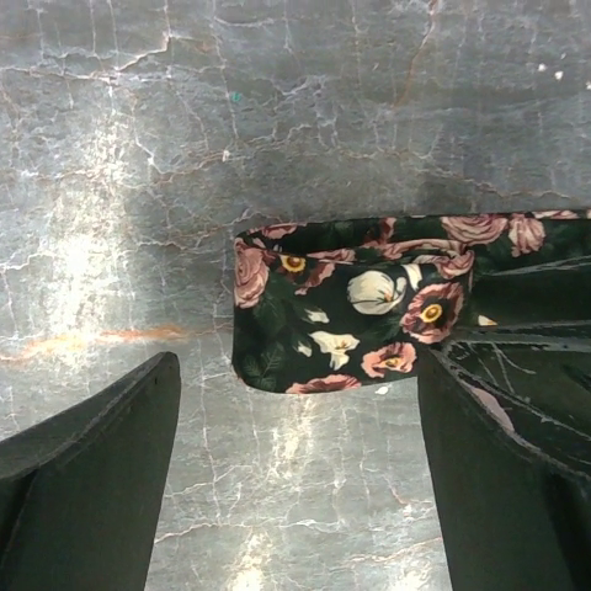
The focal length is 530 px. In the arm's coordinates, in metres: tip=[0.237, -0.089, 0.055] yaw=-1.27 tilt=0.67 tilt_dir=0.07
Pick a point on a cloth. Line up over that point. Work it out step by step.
Cloth: pixel (351, 286)
Where the gripper would land: (292, 353)
Offset right in the picture ≈ 0.017 m
Offset up in the picture ≈ 0.020 m
Picture right, in the arm's axes = (cos(yaw), sin(yaw)) = (cos(-1.27), sin(-1.27)) = (0.296, -0.955)
Picture up, in the arm's axes = (-sin(yaw), cos(yaw)) = (0.955, 0.296)
Move = offset right × picture right + offset up × picture up = 0.017 × (0.296, -0.955) + 0.020 × (0.955, 0.296) = (0.024, -0.010) m
Target = tip + move = (0.237, -0.089) + (0.024, -0.010) = (0.261, -0.099) m
Distance to move = √(0.024² + (-0.010)²) = 0.026 m
Lined up before moving (within 0.02 m)? 0.026 ≥ 0.02, so no
